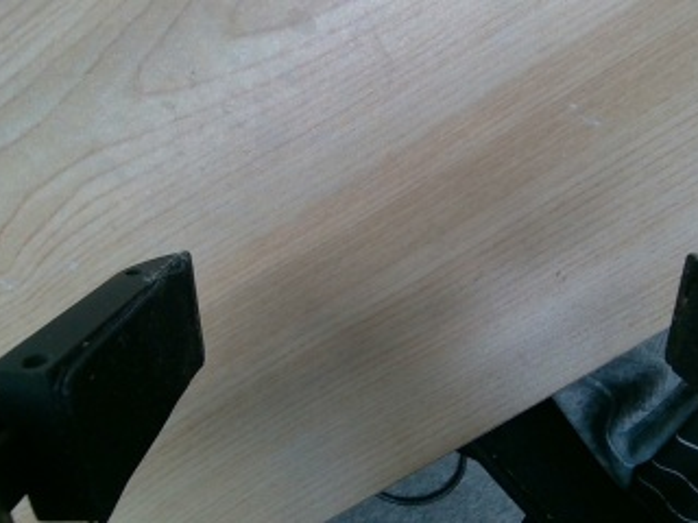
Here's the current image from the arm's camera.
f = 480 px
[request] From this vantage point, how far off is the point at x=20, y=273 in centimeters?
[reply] About 13.6cm.
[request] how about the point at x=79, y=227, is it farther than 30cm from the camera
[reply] No.
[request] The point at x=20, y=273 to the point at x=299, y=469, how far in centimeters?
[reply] Straight line: 9.5cm.
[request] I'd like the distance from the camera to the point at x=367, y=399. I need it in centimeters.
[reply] Estimated at 13.5cm.
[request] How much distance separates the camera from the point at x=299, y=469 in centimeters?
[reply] About 14.0cm.
